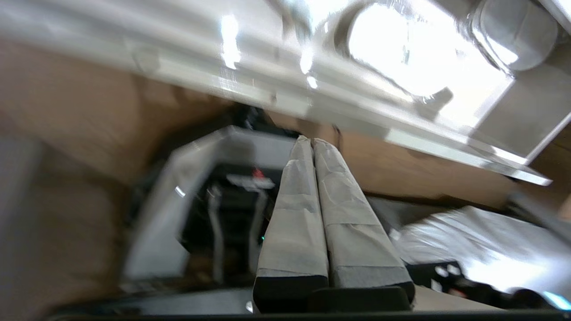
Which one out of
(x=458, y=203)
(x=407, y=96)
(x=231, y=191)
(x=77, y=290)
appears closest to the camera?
(x=407, y=96)

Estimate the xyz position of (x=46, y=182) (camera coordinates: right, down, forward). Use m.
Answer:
(-0.686, 0.051, 0.832)

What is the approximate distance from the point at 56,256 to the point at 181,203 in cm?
58.6

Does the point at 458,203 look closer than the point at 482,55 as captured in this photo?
No

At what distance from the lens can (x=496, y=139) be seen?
74.1 cm

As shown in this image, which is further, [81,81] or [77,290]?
[77,290]

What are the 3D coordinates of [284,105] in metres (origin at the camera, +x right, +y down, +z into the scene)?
(0.000, -0.057, 0.286)

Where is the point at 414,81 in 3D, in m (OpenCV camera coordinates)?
(0.257, -0.164, 0.576)

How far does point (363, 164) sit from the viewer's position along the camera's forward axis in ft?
4.32

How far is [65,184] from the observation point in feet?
2.82

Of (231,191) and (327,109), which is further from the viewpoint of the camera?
(231,191)

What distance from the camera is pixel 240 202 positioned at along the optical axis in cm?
86.7

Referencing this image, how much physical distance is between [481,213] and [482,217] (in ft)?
0.26

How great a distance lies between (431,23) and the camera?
555mm

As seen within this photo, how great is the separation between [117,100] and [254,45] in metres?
0.53

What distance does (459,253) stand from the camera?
1116mm

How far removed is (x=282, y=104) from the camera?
0.28 metres

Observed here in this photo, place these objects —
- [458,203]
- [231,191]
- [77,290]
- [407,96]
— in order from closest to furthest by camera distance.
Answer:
[407,96]
[231,191]
[77,290]
[458,203]

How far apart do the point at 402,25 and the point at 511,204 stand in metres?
2.42

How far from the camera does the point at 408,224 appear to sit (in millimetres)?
1218

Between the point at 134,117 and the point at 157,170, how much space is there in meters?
0.23

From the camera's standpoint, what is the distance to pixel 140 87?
0.79 metres

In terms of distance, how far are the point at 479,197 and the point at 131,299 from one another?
2.24m
